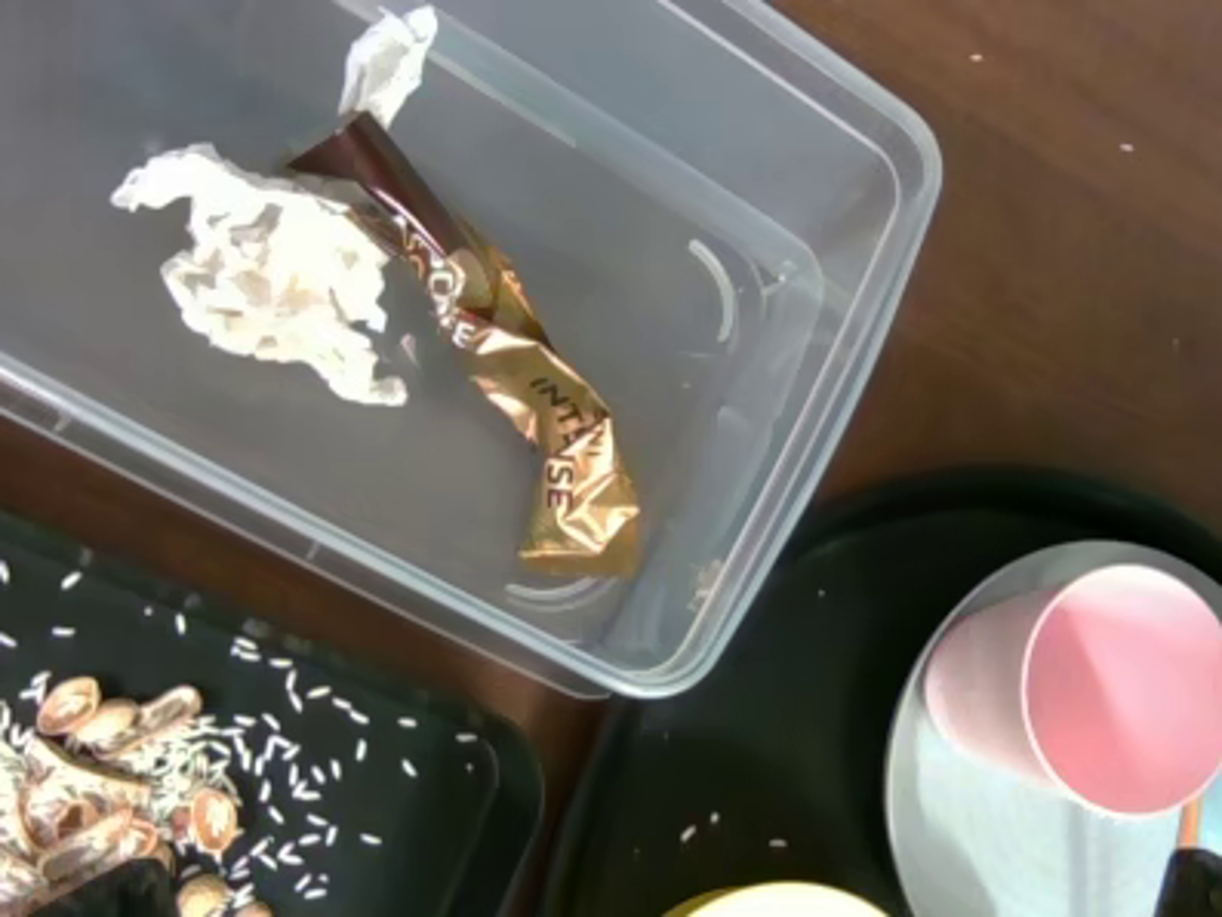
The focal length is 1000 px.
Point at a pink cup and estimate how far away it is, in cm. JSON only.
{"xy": [1081, 681], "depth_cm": 32.2}
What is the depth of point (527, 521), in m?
0.347
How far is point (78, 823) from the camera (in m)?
0.298
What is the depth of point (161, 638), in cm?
31.4
